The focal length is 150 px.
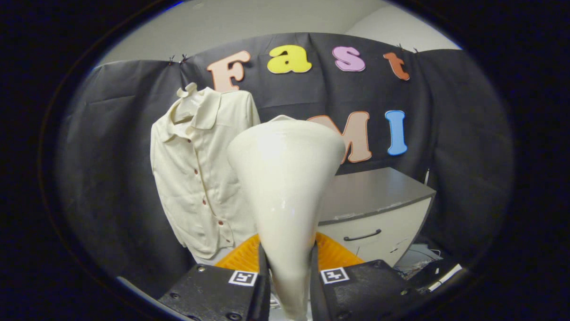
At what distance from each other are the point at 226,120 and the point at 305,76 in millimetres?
571

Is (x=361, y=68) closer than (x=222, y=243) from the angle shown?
No

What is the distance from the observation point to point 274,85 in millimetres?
678

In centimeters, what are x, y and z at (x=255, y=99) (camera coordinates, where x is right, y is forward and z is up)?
(-14.7, 69.0, 34.4)

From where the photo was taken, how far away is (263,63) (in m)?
0.656

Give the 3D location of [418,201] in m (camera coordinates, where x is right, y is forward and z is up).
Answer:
(0.381, 0.291, -0.131)

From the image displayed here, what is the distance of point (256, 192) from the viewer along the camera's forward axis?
10.4 cm

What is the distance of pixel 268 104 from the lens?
2.280 ft

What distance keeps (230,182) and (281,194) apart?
26.3 cm

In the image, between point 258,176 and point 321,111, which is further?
point 321,111

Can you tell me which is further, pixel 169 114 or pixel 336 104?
pixel 336 104

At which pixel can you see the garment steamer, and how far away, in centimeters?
(287, 191), 9.6 centimeters

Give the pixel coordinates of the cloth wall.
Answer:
(457, 134)

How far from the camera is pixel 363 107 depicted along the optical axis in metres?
0.686

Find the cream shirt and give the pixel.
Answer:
(197, 177)

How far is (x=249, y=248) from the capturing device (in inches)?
3.79

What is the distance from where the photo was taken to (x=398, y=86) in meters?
0.649

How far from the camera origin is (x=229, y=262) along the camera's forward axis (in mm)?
73

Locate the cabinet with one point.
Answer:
(377, 210)

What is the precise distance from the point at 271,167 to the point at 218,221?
0.343m
